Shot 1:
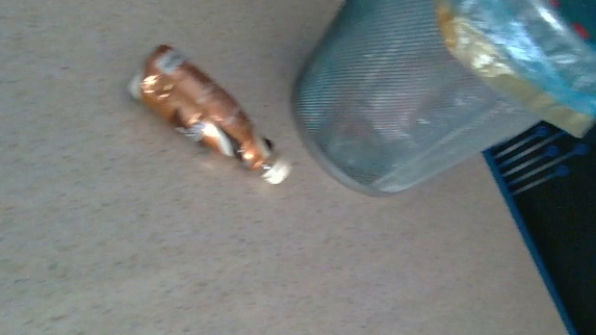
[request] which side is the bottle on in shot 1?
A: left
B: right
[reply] A
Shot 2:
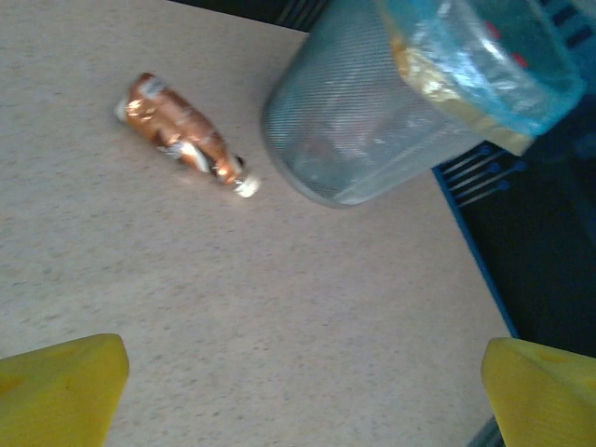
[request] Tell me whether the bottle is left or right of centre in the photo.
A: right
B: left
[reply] B
